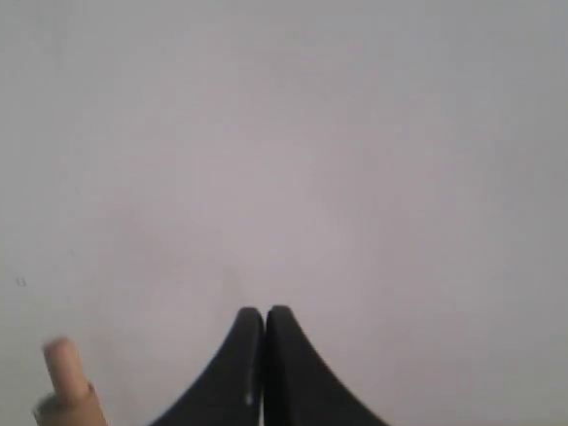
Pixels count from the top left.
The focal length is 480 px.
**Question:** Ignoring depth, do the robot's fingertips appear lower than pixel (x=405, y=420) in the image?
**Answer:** No

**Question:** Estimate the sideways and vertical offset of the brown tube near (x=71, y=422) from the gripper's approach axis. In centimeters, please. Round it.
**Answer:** Left 16 cm, down 23 cm

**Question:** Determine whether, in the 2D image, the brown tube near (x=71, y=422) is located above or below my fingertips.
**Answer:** Below

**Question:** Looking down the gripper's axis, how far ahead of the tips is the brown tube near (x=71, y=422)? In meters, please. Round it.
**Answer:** 0.21 m

